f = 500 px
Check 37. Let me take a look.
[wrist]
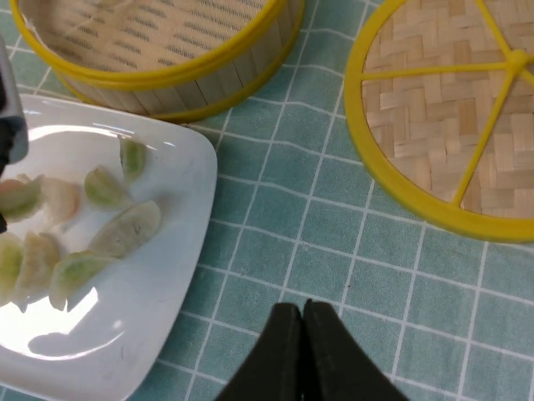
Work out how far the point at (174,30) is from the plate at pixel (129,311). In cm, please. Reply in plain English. The distance of the point at (174,30) from the plate at pixel (129,311) is about 25.0 cm.
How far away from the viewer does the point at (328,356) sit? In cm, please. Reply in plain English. The point at (328,356) has a depth from the camera of 8.8 cm.
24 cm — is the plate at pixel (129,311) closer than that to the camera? nope
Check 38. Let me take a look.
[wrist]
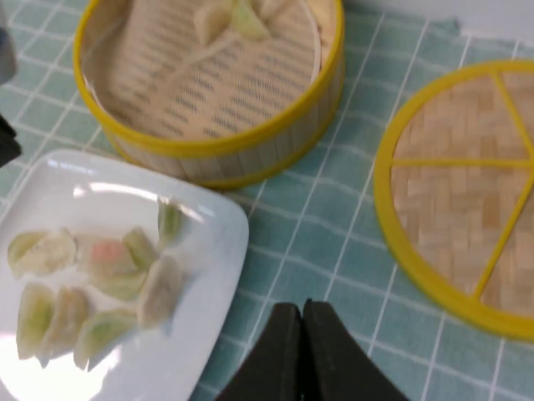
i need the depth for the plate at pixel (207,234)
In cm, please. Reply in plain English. The distance from the camera to the plate at pixel (207,234) is 46.1 cm.
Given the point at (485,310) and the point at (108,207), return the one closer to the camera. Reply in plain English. Out of the point at (485,310) and the point at (108,207), closest to the camera is the point at (485,310).
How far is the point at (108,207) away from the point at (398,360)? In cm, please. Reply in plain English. Measured point to point, the point at (108,207) and the point at (398,360) are 30.0 cm apart.
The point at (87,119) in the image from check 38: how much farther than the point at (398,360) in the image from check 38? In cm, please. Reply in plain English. The camera's distance to the point at (87,119) in the image from check 38 is greater than its distance to the point at (398,360) in the image from check 38 by 16.3 cm.
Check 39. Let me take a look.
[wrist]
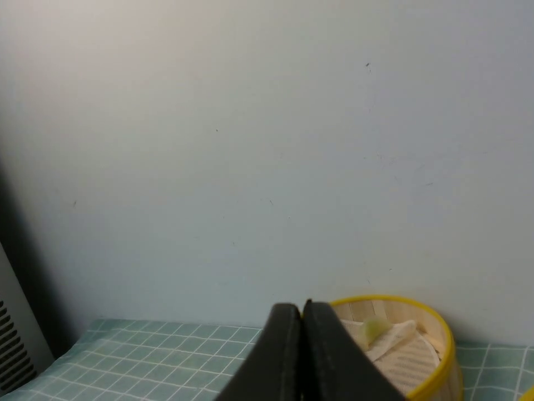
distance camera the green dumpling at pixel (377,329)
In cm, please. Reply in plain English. The range from the camera to the green dumpling at pixel (377,329) is 71.9 cm.
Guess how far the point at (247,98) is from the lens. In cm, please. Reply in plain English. The camera is separated from the point at (247,98) by 72.5 cm.
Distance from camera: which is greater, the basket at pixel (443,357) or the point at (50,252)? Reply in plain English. Depth comparison of the basket at pixel (443,357) and the point at (50,252): the farther is the point at (50,252).
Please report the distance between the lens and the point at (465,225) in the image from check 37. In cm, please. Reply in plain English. The image puts the point at (465,225) in the image from check 37 at a depth of 37.6 cm.
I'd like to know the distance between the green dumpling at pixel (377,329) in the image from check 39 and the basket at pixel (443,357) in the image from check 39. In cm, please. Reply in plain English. The direct distance between the green dumpling at pixel (377,329) in the image from check 39 and the basket at pixel (443,357) in the image from check 39 works out to 16.3 cm.
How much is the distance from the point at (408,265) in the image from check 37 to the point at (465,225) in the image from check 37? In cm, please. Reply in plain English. Straight-line distance, the point at (408,265) in the image from check 37 to the point at (465,225) in the image from check 37: 5.2 cm.
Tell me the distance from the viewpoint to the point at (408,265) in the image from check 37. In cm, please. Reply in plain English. From the lens, the point at (408,265) in the image from check 37 is about 38.9 cm away.
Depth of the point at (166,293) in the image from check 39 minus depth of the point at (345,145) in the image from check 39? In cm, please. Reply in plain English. The depth gap between the point at (345,145) in the image from check 39 and the farther point at (166,293) in the image from check 39 is 34.4 cm.
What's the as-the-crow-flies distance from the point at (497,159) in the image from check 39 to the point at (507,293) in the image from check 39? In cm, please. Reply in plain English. From the point at (497,159) in the image from check 39 to the point at (507,293) in the image from check 39 it is 17.8 cm.
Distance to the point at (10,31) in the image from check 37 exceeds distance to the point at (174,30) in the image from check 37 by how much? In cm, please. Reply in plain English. The camera's distance to the point at (10,31) in the image from check 37 is greater than its distance to the point at (174,30) in the image from check 37 by 7.5 cm.
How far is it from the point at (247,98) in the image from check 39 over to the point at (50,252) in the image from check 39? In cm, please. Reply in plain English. The point at (247,98) in the image from check 39 and the point at (50,252) in the image from check 39 are 71.9 cm apart.
